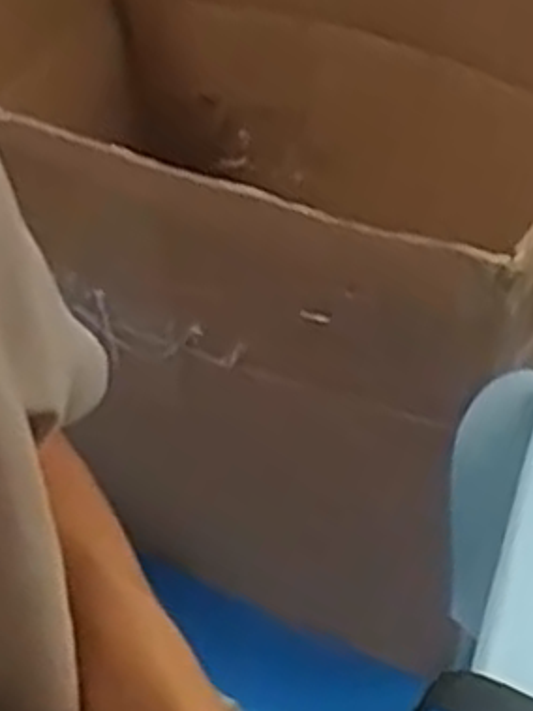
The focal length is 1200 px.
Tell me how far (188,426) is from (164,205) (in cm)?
38.0

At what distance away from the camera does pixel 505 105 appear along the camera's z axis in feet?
3.968

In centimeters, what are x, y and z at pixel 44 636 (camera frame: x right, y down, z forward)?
(-7.3, 9.2, 39.0)

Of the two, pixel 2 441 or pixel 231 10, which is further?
pixel 231 10

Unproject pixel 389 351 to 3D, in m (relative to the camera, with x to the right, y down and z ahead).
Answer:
(0.093, -0.003, 0.905)

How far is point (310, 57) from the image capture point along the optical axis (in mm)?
1326

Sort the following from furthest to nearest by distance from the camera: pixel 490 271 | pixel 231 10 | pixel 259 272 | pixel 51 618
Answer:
1. pixel 231 10
2. pixel 259 272
3. pixel 490 271
4. pixel 51 618

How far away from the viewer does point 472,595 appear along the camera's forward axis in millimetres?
878

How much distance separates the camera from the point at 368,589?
1.216 m

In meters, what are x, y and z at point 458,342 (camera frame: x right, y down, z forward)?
(0.140, -0.010, 0.870)

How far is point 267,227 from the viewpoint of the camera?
2.854 feet

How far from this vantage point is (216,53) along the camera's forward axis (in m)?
1.378

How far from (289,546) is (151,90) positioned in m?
0.558

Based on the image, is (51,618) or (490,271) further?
(490,271)

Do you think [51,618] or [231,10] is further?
[231,10]

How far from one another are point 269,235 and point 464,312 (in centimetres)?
15.0

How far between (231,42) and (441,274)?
62.7cm

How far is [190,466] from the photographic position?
4.122ft

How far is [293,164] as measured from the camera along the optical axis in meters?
1.398

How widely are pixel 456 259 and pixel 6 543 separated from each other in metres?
0.506

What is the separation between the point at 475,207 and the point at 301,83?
0.235 m

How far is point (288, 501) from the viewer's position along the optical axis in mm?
1223

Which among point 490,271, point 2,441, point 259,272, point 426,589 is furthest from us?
point 426,589
